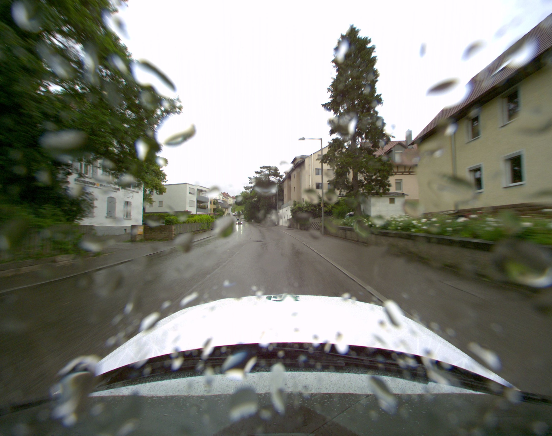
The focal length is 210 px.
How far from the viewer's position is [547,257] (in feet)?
11.5

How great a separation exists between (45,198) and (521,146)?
850 inches

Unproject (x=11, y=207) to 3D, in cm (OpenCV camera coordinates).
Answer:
(-783, -27, 602)

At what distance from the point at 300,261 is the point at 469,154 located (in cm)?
1183

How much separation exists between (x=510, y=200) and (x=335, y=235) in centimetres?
874

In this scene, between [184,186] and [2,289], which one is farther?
[184,186]

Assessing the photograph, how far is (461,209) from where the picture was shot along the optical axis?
1218cm

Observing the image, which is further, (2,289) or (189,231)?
(189,231)

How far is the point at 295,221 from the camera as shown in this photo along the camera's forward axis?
29.3 meters

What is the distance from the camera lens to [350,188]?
57.4ft

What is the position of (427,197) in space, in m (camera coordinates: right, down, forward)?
(10.63, -1.34, 14.86)

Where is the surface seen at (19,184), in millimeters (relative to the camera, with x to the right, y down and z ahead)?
(-10137, -1253, 8026)

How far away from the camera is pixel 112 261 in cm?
783

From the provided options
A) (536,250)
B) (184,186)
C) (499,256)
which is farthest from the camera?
(184,186)

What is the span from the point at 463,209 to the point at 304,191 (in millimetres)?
29994

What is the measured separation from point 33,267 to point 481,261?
12.0m

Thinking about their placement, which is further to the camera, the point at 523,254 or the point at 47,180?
the point at 47,180

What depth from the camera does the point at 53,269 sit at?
6451 mm

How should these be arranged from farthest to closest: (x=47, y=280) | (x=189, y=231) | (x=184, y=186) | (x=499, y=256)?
(x=184, y=186), (x=189, y=231), (x=47, y=280), (x=499, y=256)

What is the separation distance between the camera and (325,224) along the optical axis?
1712cm

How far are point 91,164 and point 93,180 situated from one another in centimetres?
968

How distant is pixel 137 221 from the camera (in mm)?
25573

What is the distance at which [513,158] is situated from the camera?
1046 cm
